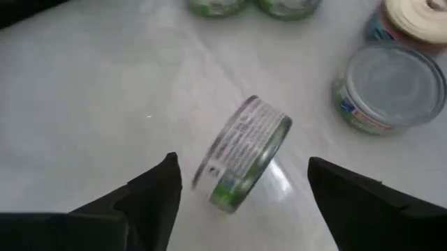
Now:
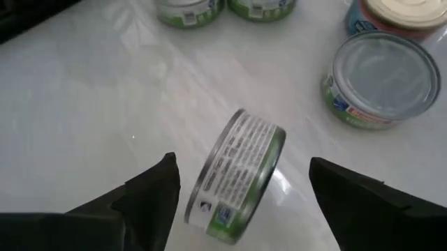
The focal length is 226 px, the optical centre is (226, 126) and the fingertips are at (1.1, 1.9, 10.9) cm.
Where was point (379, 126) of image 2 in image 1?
[382, 132]
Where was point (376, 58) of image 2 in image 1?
[389, 68]
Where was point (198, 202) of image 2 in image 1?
[208, 168]
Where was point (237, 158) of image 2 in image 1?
[247, 134]
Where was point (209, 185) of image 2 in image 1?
[220, 154]
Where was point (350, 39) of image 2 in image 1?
[367, 46]
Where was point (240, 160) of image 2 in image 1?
[249, 135]
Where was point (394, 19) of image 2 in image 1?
[412, 31]
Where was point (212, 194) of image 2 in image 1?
[222, 161]
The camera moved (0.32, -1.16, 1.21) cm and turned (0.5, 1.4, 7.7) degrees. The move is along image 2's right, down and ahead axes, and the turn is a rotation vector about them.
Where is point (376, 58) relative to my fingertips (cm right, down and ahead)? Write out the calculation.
Same point in image 1: (389, 68)
Lens distortion: small
With the camera's turn undone = (389, 68) rotated by (-0.5, -1.4, -7.7) degrees = (372, 51)
Disparity in y = 51 - 58 = -7 px, too small to triangulate
Depth by eye ≈ 19.4 cm
Right of the camera = (x - centre x) × depth / focal length = (376 - 226) × 19.4 / 226 = 12.9 cm
Down from the camera = (y - centre y) × depth / focal length = (58 - 126) × 19.4 / 226 = -5.8 cm
From the fingertips = (right, down, depth) - fingertips = (12.9, -5.8, 19.4) - (1.1, 1.9, 10.9) = (11.8, -7.7, 8.5) cm
Between the fingers? no
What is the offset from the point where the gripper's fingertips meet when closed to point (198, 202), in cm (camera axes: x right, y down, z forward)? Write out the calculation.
Same point in image 1: (208, 168)
Lens distortion: small
With the camera's turn undone = (208, 168) rotated by (-0.5, -1.4, -7.7) degrees = (208, 173)
Disparity in y = 173 - 202 = -29 px
Pixels from centre = 173 - 126 = 47 px
Depth = (focal length × move down - pixels from centre × move ahead) / disparity = (226 × (-1.16) - 47 × 1.21) / (-29) = (-262.16 - 56.87) / (-29) = -319.03 / (-29) = 11.0 cm
Right of the camera = (x - centre x) × depth / focal length = (198 - 226) × 11.0 / 226 = -1.4 cm
Down from the camera = (y - centre y) × depth / focal length = (202 - 126) × 11.0 / 226 = 3.7 cm
From the fingertips = (right, down, depth) - fingertips = (-1.4, 3.7, 11.0) - (1.1, 1.9, 10.9) = (-2.5, 1.8, 0.1) cm
Between the fingers? maybe
